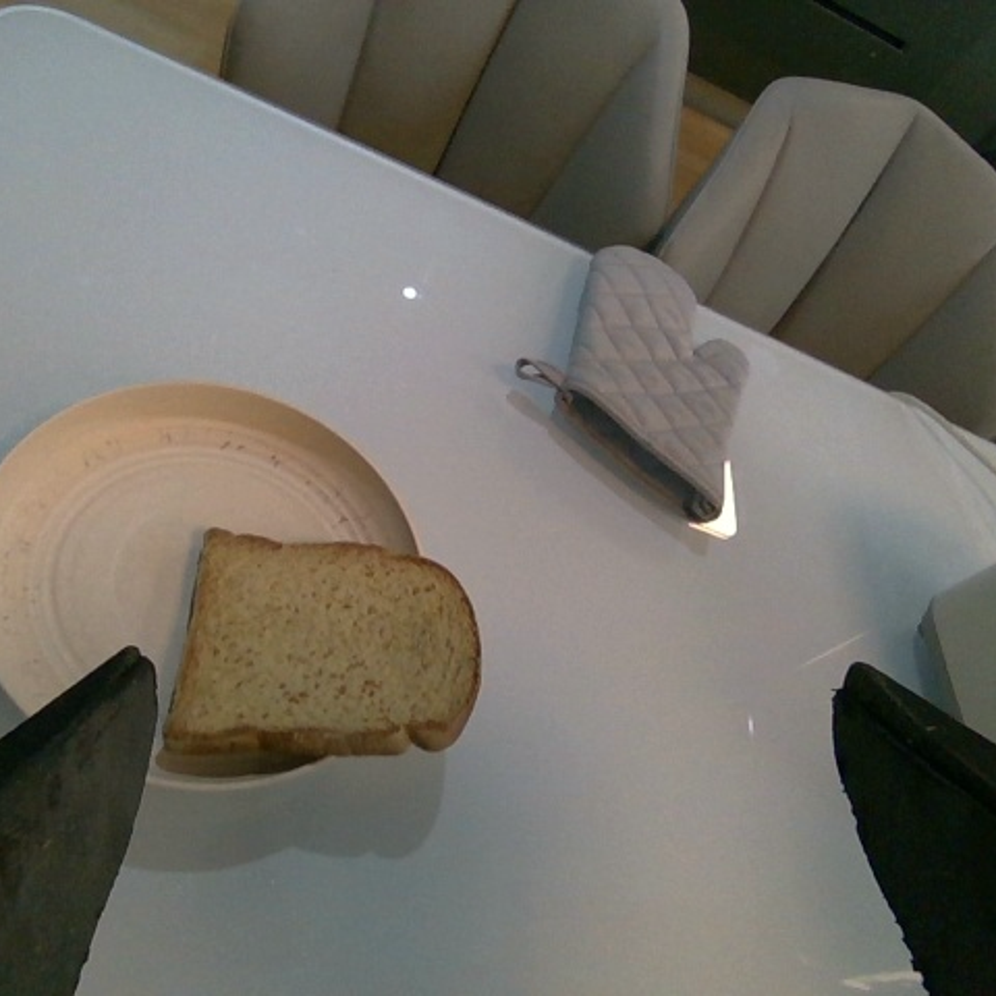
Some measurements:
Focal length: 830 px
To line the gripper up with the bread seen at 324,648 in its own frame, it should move 4.9 centimeters to the left and 17.4 centimeters down.
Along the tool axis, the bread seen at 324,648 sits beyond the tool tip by 21.7 centimeters.
